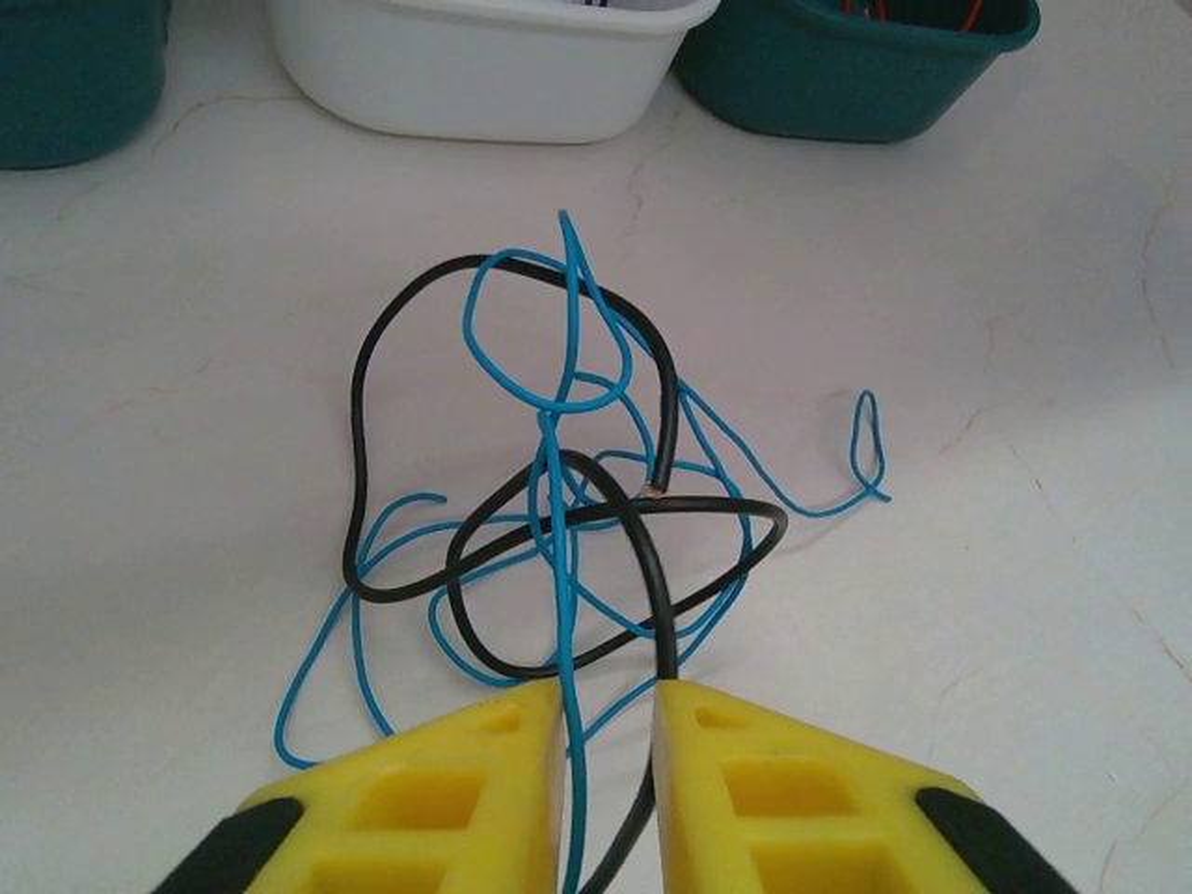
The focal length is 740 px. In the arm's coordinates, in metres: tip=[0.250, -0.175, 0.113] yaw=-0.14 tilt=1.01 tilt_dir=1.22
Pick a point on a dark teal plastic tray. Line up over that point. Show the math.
Dark teal plastic tray: at (809, 69)
Going straight down, the gripper lands at: (481, 789)
Offset right in the picture ≈ 0.104 m
Offset up in the picture ≈ 0.258 m
Picture right, in the arm's axes = (cos(yaw), sin(yaw)) = (cos(-0.14), sin(-0.14)) = (0.990, -0.140)
Picture up, in the arm's axes = (-sin(yaw), cos(yaw)) = (0.140, 0.990)
Move = offset right × picture right + offset up × picture up = 0.104 × (0.990, -0.140) + 0.258 × (0.140, 0.990) = (0.139, 0.241) m
New position = tip + move = (0.250, -0.175) + (0.139, 0.241) = (0.389, 0.066) m
Distance to move = √(0.139² + 0.241²) = 0.278 m
Lined up already (within 0.02 m)? 0.278 ≥ 0.02, so no
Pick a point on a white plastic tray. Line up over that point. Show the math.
White plastic tray: at (460, 69)
Going straight down, the gripper lands at: (481, 789)
Offset right in the picture ≈ -0.028 m
Offset up in the picture ≈ 0.209 m
Picture right, in the arm's axes = (cos(yaw), sin(yaw)) = (cos(-0.14), sin(-0.14)) = (0.990, -0.140)
Picture up, in the arm's axes = (-sin(yaw), cos(yaw)) = (0.140, 0.990)
Move = offset right × picture right + offset up × picture up = -0.028 × (0.990, -0.140) + 0.209 × (0.140, 0.990) = (0.002, 0.211) m
New position = tip + move = (0.250, -0.175) + (0.002, 0.211) = (0.252, 0.036) m
Distance to move = √(0.002² + 0.211²) = 0.211 m
Lined up already (within 0.02 m)? 0.211 ≥ 0.02, so no
